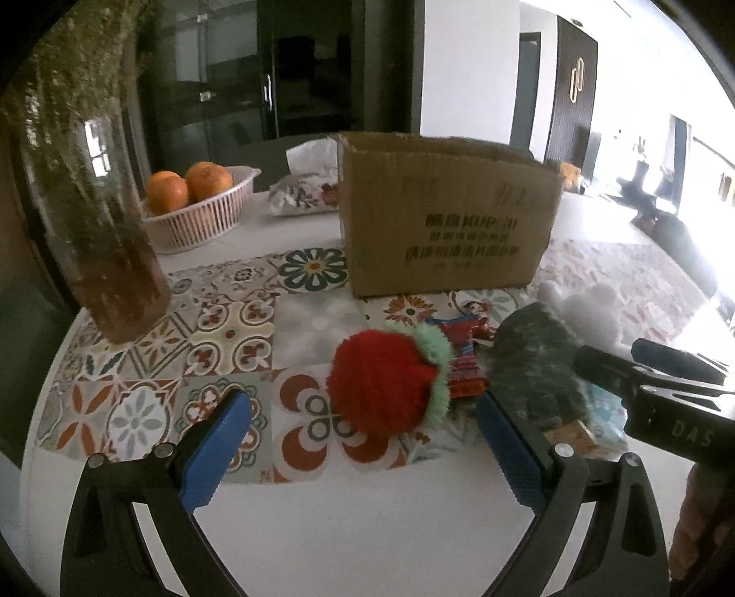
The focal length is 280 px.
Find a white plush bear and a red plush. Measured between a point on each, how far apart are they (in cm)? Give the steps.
White plush bear: at (590, 313), depth ≈ 22.2 cm
Red plush: at (379, 384), depth ≈ 16.8 cm
Offset across the image ≈ 22.9 cm
Depth offset = 22.2 - 16.8 = 5.4 cm
Distance = √(offset across the image² + depth offset²) = √(22.9² + 5.4²) = 23.5 cm
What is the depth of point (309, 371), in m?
0.233
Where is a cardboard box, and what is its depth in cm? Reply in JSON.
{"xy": [435, 214], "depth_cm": 23.8}
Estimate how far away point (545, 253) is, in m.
0.394
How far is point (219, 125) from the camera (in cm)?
109.5
